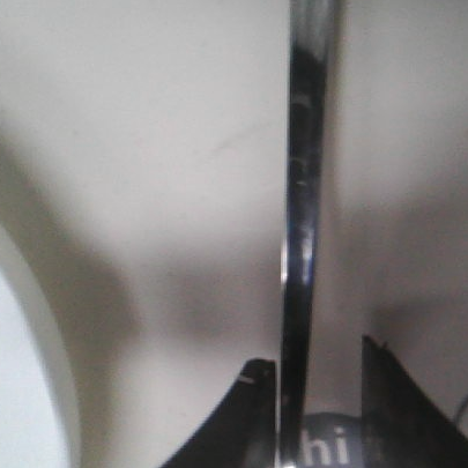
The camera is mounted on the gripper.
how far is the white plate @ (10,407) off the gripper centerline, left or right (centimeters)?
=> 7.6 centimeters left or so.
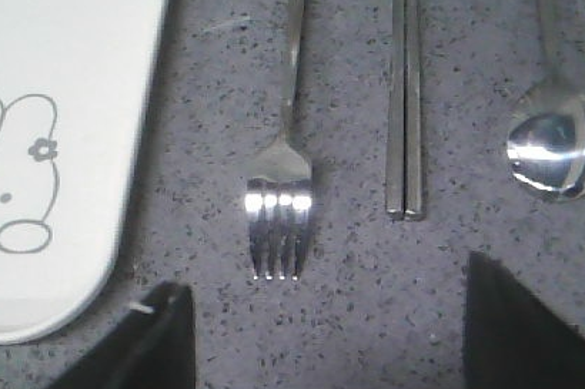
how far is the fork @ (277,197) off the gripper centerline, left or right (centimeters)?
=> 2.0 centimeters left or so.
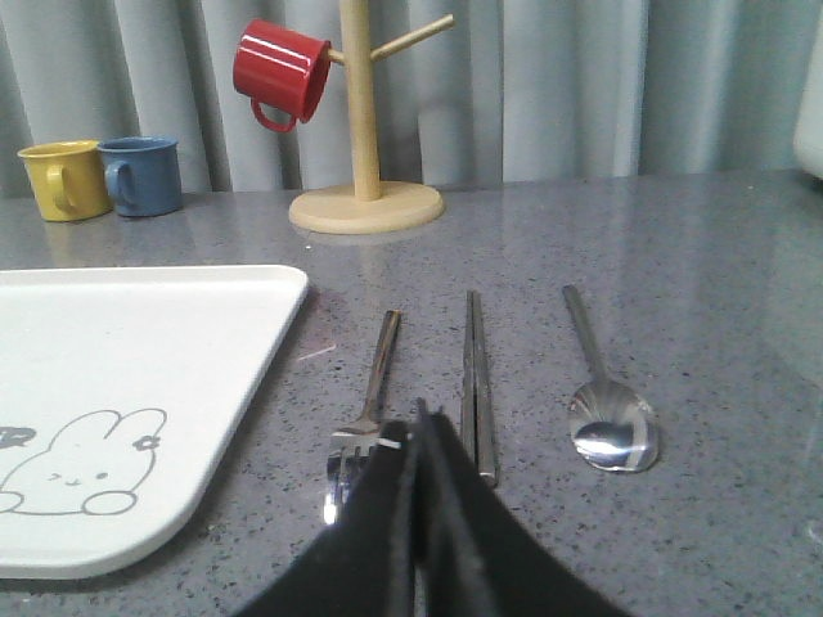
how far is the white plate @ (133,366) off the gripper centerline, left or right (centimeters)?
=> 15.4 centimeters left or so.
